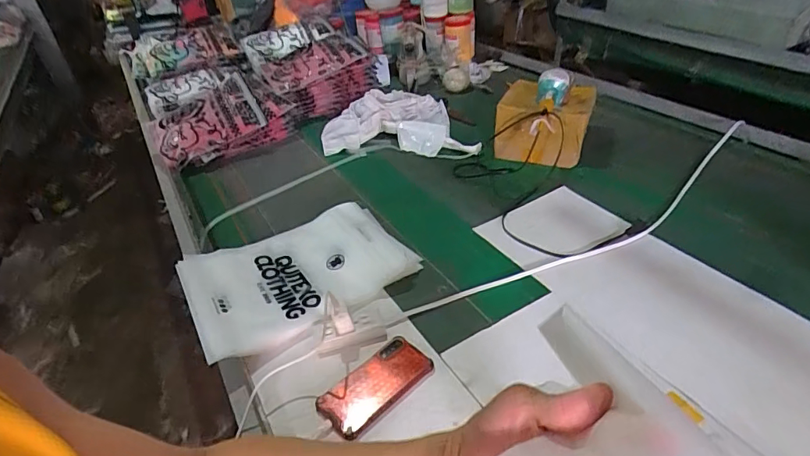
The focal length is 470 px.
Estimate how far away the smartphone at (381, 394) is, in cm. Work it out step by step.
Edges: (331, 427), (420, 350)
Actual size across the line of sight ≈ 17.0 cm
Size in the image = √((420 - 331)² + (427 - 350)²) = 118 px
Distance = focal length × actual size / size in the image = 470 × 17.0 / 118 = 67.7 cm
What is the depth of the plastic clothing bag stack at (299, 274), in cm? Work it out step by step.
Edges: (196, 332), (418, 255)
Actual size across the line of sight ≈ 44.1 cm
Size in the image = √((418 - 196)² + (332 - 255)²) = 235 px
Distance = focal length × actual size / size in the image = 470 × 44.1 / 235 = 88.2 cm
